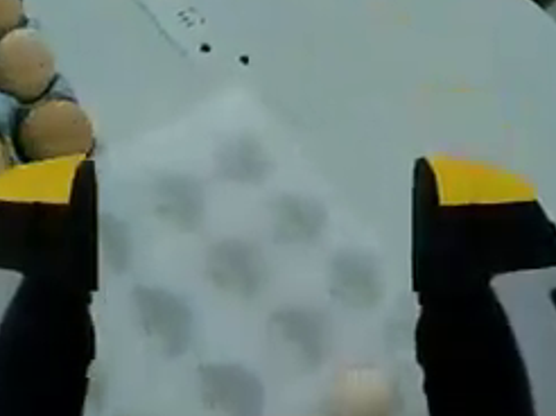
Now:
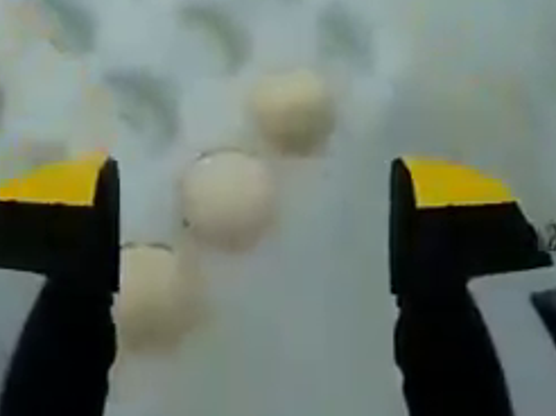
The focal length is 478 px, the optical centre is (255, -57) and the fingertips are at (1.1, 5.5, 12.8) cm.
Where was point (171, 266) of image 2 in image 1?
out of view
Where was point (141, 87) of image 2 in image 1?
[229, 378]
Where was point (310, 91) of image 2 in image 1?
[380, 383]
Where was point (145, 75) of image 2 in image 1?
[235, 370]
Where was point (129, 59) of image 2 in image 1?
[222, 357]
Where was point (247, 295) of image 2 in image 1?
out of view
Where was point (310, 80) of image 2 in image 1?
[381, 373]
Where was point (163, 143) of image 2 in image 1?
out of view
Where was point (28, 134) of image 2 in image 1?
[121, 412]
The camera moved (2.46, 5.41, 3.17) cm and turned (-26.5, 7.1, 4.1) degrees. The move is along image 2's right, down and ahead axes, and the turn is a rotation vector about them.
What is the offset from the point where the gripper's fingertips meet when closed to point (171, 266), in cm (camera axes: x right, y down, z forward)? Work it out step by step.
Same point in image 1: out of view, so can't triangulate
Depth by eye: about 14.7 cm
Right of the camera: about -3.1 cm
Down from the camera: about 12.1 cm
Offset = (right, down, depth) - fingertips = (-3.1, 12.1, 14.7) - (1.1, 5.5, 12.8) = (-4.2, 6.6, 1.9) cm
Between the fingers? no
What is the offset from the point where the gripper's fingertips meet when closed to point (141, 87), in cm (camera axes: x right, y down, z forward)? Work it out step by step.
Same point in image 1: (229, 378)
Lens distortion: too large to triangulate
Depth by eye: about 19.2 cm
Right of the camera: about -4.8 cm
Down from the camera: about 6.1 cm
Offset = (right, down, depth) - fingertips = (-4.8, 6.1, 19.2) - (1.1, 5.5, 12.8) = (-5.9, 0.6, 6.4) cm
Between the fingers? no
